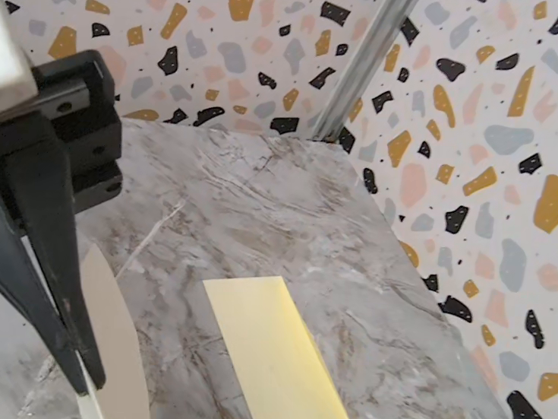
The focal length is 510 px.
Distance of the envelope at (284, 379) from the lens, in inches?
It's 20.9 in away.
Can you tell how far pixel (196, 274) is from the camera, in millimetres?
576 mm.
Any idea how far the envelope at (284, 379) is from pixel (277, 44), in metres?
Looks like 0.505 m.
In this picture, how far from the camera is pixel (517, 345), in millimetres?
Approximately 681 mm.
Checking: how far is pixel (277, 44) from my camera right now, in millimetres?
Somewhere near 832 mm.
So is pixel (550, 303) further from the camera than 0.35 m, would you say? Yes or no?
Yes
